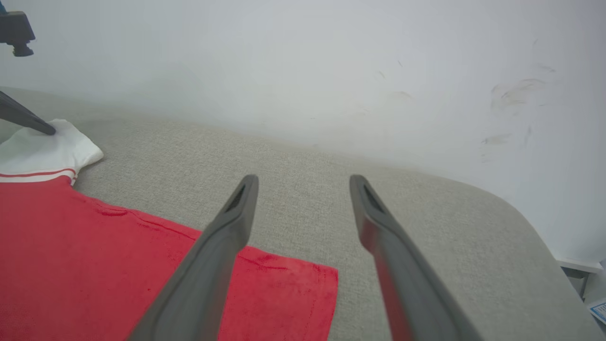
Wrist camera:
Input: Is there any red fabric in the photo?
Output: Yes, there is a piece of red fabric on the left side.
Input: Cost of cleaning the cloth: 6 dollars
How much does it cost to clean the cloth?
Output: 6 dollars
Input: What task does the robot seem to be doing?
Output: It seems to be handling or folding a piece of cloth.
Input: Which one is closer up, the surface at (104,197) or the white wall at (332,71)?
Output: The surface at (104,197)
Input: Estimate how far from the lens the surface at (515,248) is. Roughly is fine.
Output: Approximately 267 millimeters
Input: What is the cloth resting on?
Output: The cloth is resting on a grey surface.
